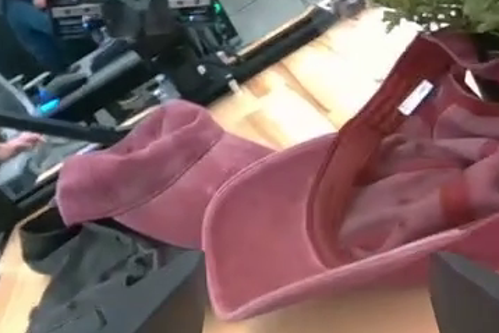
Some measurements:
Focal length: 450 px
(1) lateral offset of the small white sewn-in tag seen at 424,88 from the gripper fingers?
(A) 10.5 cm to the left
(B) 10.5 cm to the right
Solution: (B)
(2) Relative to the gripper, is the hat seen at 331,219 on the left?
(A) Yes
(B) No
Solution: (B)
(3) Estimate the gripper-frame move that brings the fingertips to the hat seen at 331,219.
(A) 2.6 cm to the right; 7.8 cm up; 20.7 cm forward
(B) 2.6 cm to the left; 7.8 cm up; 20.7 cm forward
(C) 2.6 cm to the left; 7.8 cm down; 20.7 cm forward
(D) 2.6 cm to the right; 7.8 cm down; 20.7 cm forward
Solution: (D)
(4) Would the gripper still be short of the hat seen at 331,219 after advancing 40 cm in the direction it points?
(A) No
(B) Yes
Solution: (A)
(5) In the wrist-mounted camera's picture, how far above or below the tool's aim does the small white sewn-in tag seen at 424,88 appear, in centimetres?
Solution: 0.8 cm up.
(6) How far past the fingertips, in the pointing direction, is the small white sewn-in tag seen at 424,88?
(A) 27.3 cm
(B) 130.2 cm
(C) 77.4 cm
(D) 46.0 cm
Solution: (A)
